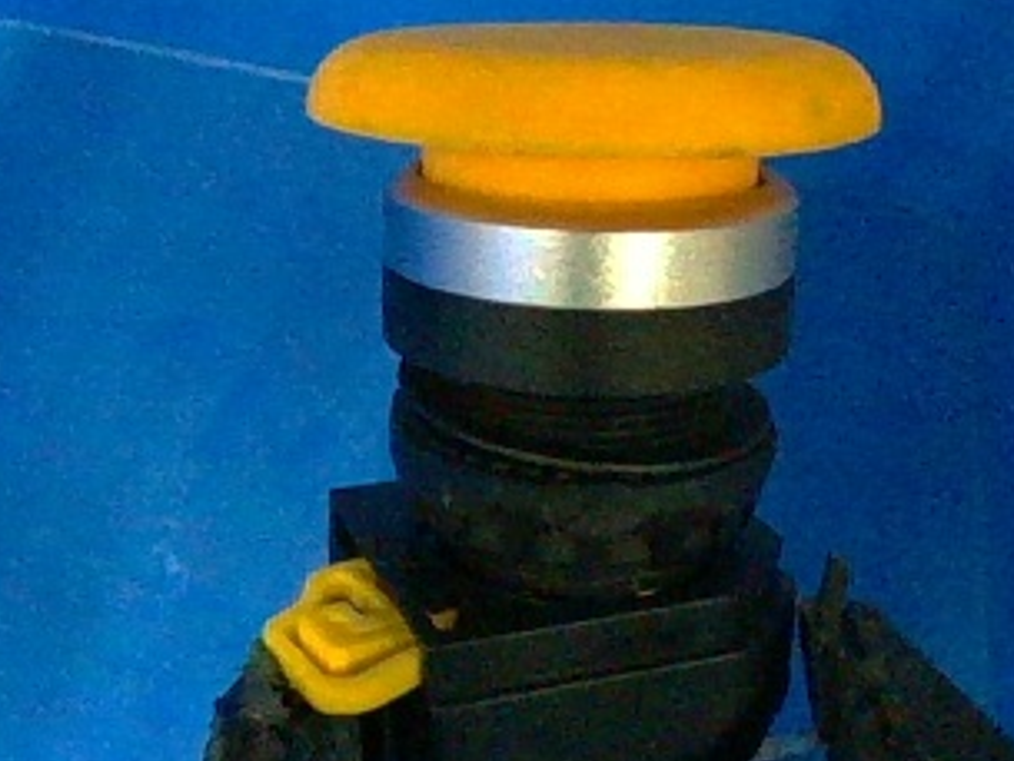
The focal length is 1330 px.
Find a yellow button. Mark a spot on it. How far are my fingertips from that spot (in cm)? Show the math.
Where the fingertips would meet: pixel (586, 656), depth ≈ 10.0 cm
Yellow button: pixel (590, 127), depth ≈ 8.0 cm
Ahead = object depth - fingertip depth = 8.0 - 10.0 = -2.0 cm
Right of the fingertips ≈ -0.1 cm
Down from the fingertips ≈ -3.6 cm
Straight-line distance = √(ahead² + right² + down²) = √((-2.0)² + (-0.1)² + (-3.6)²) = 4.1 cm
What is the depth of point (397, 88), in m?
0.084
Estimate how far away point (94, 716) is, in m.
0.260
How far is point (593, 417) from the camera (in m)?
0.087
